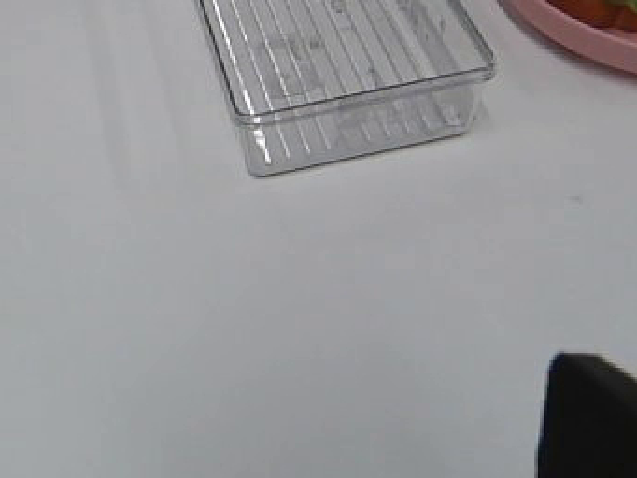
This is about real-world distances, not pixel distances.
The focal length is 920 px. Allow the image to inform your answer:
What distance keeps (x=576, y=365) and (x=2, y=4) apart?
530 millimetres

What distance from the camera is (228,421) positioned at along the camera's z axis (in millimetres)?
392

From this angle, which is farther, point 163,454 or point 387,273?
point 387,273

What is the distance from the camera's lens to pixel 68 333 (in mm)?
416

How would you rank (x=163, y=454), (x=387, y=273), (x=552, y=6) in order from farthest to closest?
(x=552, y=6) > (x=387, y=273) > (x=163, y=454)

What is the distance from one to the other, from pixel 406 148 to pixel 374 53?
0.077m

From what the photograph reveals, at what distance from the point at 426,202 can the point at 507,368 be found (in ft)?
0.318

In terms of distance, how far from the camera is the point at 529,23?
1.811 feet

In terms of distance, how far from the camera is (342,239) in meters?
0.452

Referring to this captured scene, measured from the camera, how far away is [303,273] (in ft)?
1.441

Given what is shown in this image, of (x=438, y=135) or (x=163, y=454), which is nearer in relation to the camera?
(x=163, y=454)

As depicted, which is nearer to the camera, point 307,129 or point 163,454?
point 163,454

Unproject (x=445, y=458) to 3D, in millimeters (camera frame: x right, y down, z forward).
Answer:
(50, 88, 384)

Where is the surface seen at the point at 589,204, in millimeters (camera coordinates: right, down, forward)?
(132, -18, 468)

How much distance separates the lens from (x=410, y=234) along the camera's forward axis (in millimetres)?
455

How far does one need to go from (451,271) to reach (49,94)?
24.8 cm

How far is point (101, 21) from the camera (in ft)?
1.817

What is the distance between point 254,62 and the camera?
0.532 meters

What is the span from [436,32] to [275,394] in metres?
0.232

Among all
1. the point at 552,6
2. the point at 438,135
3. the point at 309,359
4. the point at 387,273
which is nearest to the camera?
the point at 309,359

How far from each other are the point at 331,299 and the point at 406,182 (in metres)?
0.083

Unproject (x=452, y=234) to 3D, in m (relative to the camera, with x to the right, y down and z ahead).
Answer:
(0.065, -0.003, 0.456)

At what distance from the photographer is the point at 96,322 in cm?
42.0
